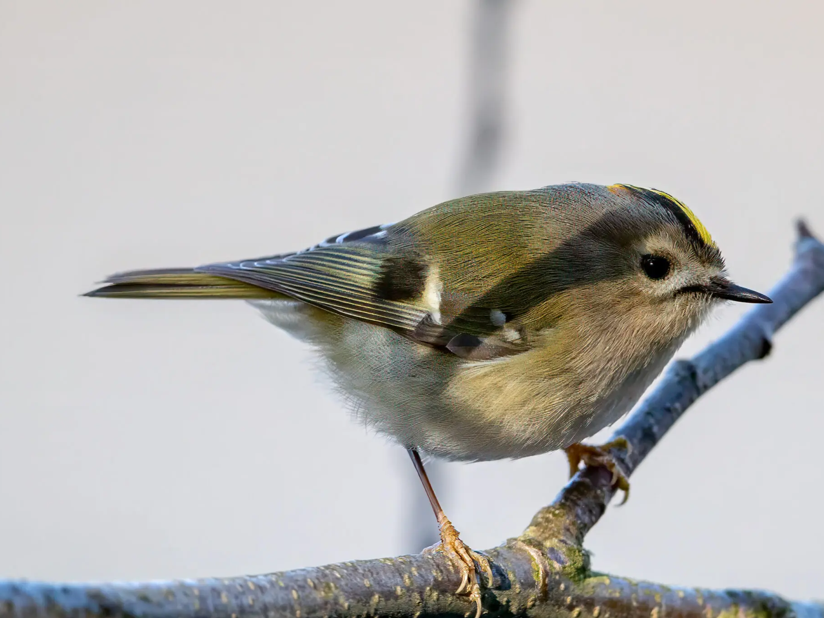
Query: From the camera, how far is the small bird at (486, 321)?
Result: 203 mm
